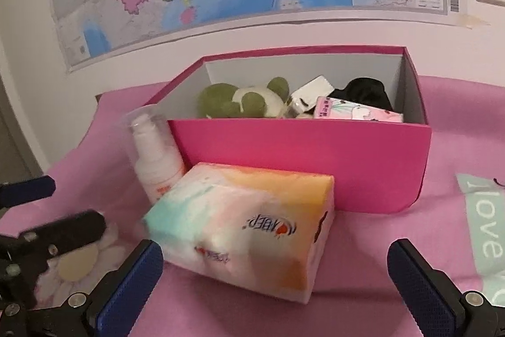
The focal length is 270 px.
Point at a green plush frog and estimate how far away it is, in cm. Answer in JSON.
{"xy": [238, 99], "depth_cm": 33.0}
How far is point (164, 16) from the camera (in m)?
0.419
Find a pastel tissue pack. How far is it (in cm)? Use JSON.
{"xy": [247, 228], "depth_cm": 16.4}
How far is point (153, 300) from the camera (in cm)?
18.5
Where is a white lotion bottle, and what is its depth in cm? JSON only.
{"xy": [154, 157], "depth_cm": 21.1}
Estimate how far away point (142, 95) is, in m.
0.509
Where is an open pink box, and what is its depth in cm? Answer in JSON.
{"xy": [301, 157], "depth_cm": 20.9}
